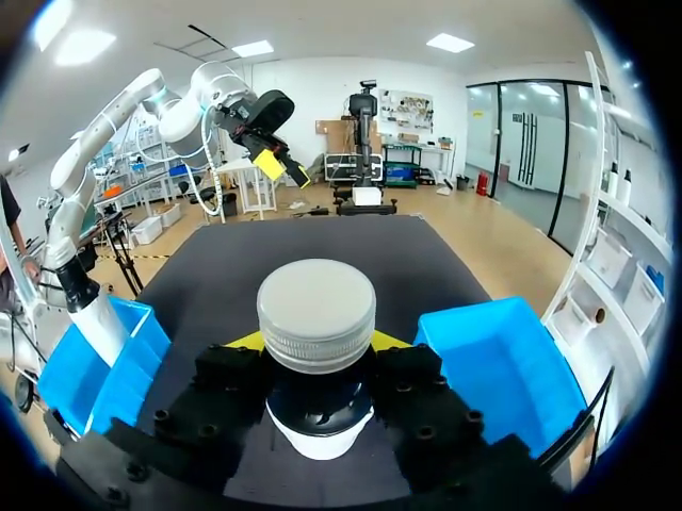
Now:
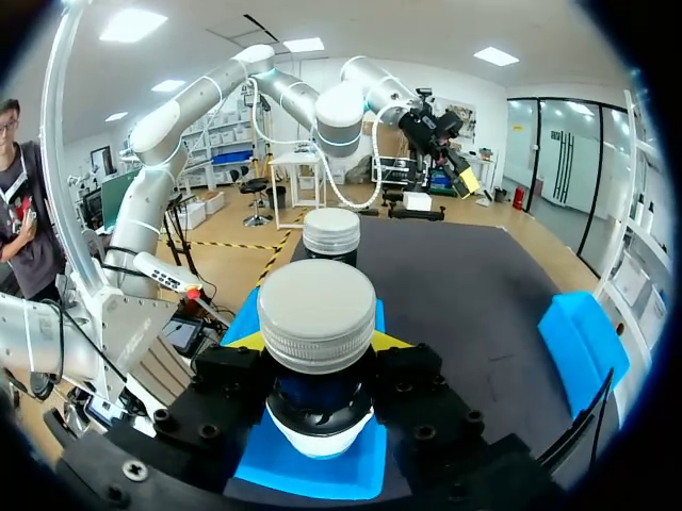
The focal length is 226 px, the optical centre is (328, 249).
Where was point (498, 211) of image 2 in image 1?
[460, 199]
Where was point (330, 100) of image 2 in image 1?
[171, 114]
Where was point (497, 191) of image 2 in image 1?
[458, 178]
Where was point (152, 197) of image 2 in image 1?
[66, 226]
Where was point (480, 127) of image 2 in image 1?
[438, 116]
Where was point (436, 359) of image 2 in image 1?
on the gripper
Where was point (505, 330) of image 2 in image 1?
hidden
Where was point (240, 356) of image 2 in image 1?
on the gripper
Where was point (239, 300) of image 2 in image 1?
hidden
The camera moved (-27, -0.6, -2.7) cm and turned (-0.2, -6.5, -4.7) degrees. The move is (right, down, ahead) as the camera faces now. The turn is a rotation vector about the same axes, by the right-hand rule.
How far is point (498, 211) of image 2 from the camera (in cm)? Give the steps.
Same point in image 1: (460, 199)
Lens distortion: too large to triangulate
Estimated depth ≈ 296.4 cm
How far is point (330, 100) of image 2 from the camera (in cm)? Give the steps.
Same point in image 1: (171, 114)
Lens distortion: too large to triangulate
Estimated depth ≈ 37.6 cm
